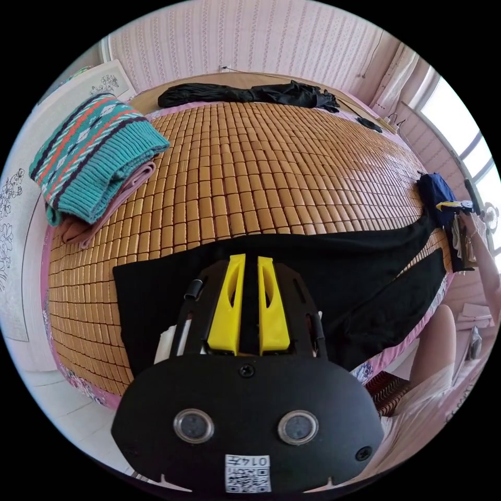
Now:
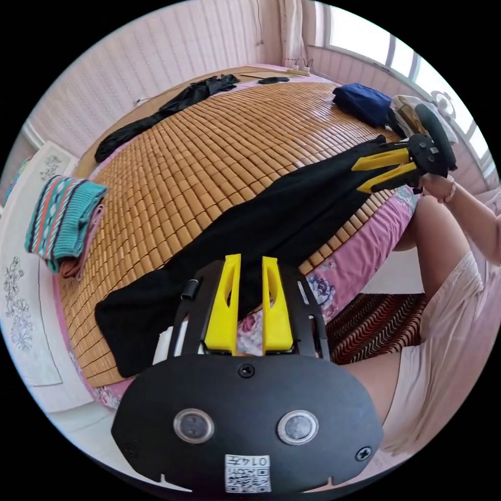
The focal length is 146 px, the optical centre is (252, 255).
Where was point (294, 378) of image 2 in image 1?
on the gripper
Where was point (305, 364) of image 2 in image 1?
on the gripper
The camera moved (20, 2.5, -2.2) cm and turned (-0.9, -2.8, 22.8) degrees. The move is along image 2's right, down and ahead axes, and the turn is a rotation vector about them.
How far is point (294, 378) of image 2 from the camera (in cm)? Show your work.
Match in image 1: it moves with the camera, so can't triangulate
Depth ≈ 4.2 cm
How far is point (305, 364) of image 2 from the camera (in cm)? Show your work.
Match in image 1: it moves with the camera, so can't triangulate
Depth ≈ 4.7 cm
